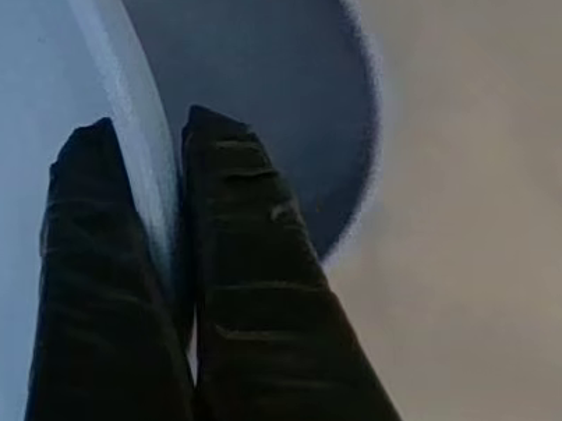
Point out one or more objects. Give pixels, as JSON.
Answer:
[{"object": "blue-grey bowl", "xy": [261, 41]}]

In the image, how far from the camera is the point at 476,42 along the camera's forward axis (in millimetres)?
317

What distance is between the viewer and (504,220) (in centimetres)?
32.9

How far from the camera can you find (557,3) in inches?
11.62

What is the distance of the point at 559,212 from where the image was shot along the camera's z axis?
12.41 inches

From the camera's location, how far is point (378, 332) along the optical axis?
1.251 feet
